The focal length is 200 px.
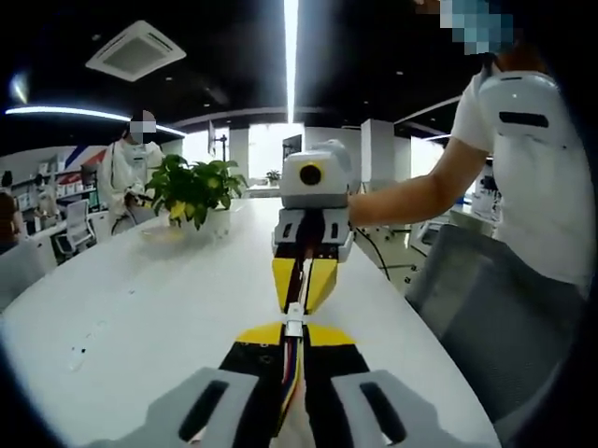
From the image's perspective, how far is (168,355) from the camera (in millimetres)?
201

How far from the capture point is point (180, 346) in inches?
8.77

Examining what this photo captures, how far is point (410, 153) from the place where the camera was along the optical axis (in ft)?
15.623

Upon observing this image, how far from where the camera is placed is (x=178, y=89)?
2537 mm

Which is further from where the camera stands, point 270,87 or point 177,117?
point 177,117

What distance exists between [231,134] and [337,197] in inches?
229.03

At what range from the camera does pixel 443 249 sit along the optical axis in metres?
0.294

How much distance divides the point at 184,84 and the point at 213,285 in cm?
398.9

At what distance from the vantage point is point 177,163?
0.562 m

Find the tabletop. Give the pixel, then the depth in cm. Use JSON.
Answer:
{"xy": [140, 308], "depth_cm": 28.5}

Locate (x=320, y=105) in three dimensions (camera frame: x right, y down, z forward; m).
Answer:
(0.593, -3.107, 4.037)

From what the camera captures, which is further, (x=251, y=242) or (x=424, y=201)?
(x=251, y=242)

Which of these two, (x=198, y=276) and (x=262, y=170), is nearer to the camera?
(x=198, y=276)

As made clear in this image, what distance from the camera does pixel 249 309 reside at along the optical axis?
332mm

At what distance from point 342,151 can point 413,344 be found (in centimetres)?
29.7

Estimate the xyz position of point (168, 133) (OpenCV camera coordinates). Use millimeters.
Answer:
(-3726, -2936, 4356)

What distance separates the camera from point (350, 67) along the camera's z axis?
2309 mm

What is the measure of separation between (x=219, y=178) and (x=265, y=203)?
94.6 centimetres
